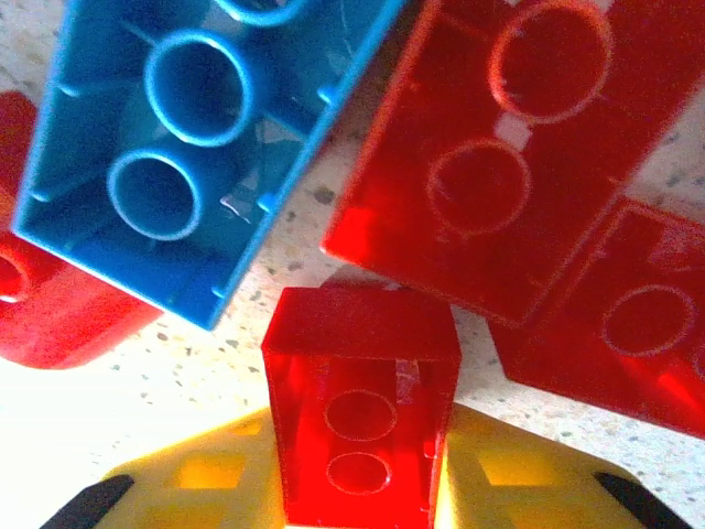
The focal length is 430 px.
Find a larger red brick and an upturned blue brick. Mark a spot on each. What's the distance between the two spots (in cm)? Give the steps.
Larger red brick: at (496, 154), depth: about 5.4 cm
Upturned blue brick: at (188, 144), depth: about 6.0 cm
Gap in the image plane: about 4.1 cm
Depth gap = 6.0 - 5.4 = 0.6 cm
Distance = sqrt(gap in the image plane^2 + depth gap^2) = sqrt(4.1^2 + 0.6^2) = 4.1 cm
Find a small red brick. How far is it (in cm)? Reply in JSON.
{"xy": [358, 423], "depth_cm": 7.8}
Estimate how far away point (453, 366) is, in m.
0.07
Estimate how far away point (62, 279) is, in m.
0.07
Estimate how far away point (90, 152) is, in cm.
6.6
